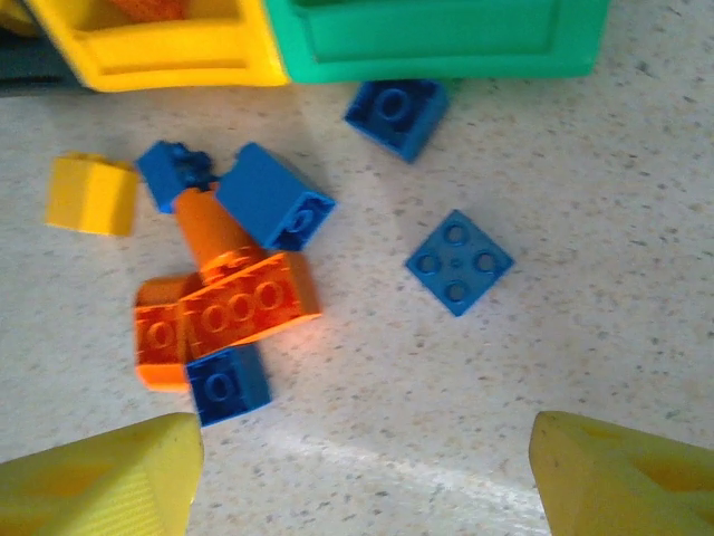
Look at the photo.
Query: If a tool must reach the single yellow brick near x=92, y=193 from the side not facing the flat blue brick near x=459, y=261, is that left or right, from the camera's view?
[A] left
[B] right
Result: [A]
Query: If you reflected this image in a mirror held along its bottom edge, would the reflection show the single yellow brick near x=92, y=193 to the left or right of the flat blue brick near x=459, y=261?
[A] right
[B] left
Result: [B]
